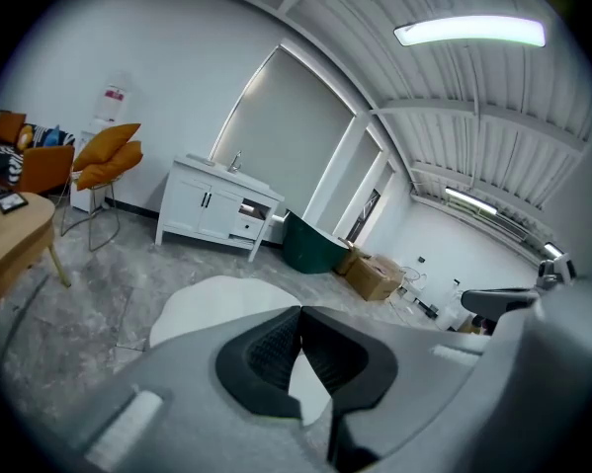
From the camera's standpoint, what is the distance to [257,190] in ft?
4.05

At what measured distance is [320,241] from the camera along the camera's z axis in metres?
1.64

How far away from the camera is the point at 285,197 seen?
1997 millimetres

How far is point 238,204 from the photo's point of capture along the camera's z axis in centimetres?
122.6

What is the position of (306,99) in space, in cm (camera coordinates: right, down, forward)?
(12.6, -170.8, 147.2)

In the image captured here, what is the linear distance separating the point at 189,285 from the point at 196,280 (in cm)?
7.4

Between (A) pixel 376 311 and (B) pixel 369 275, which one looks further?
(B) pixel 369 275

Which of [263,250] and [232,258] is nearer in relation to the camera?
[232,258]

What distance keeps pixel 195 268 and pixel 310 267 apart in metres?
1.27

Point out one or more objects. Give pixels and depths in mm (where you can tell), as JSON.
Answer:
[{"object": "orange chair", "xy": [109, 156]}, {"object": "green tub", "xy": [316, 254], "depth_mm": 1737}]

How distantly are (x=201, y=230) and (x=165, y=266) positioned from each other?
1.350 ft

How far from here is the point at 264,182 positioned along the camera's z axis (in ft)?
5.82

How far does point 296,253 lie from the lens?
175.1 centimetres

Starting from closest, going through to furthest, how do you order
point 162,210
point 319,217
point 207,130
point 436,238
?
1. point 162,210
2. point 207,130
3. point 319,217
4. point 436,238

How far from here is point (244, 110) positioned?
1289mm

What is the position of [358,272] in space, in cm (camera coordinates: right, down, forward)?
(95.6, 54.8, 216.2)

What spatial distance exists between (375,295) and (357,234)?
1701mm

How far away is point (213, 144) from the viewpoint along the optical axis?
4.191 feet
